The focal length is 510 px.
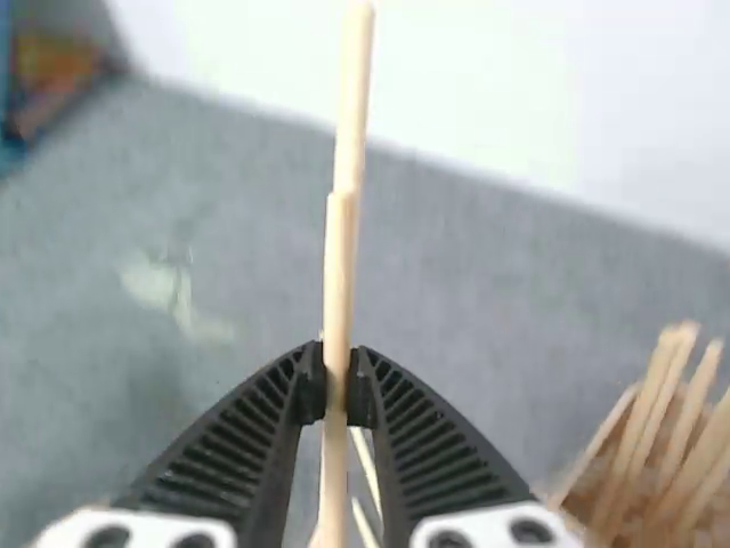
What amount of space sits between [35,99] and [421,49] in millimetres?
401

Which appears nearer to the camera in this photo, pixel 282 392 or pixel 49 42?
pixel 282 392

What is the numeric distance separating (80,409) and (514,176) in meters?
0.371

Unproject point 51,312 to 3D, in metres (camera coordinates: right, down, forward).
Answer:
(-0.246, 0.029, 0.392)

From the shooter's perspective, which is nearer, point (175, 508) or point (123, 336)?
point (175, 508)

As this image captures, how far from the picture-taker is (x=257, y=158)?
0.477 m

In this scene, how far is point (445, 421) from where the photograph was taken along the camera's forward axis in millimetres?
100

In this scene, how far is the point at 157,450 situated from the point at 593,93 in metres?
0.371

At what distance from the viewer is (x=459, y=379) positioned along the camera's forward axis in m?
0.352

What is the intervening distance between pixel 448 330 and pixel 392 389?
0.266m

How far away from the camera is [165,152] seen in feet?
1.593

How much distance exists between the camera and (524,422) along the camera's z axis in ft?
1.096

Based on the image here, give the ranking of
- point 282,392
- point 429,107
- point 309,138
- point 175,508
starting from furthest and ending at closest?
point 309,138
point 429,107
point 282,392
point 175,508

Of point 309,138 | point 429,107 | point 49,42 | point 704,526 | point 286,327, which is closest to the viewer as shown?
point 704,526

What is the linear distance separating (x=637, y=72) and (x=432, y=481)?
1.078 ft

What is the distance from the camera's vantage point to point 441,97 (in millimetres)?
405

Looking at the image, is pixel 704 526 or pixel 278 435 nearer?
pixel 278 435

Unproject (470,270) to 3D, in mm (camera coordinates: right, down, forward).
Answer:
(74, -4, 402)

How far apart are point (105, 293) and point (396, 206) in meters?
0.242

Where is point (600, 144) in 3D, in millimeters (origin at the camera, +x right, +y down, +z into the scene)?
(163, -95, 376)

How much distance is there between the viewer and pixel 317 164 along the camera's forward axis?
1.544ft

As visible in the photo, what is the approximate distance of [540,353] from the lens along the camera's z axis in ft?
1.184

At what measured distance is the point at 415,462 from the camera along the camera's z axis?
9.2 centimetres
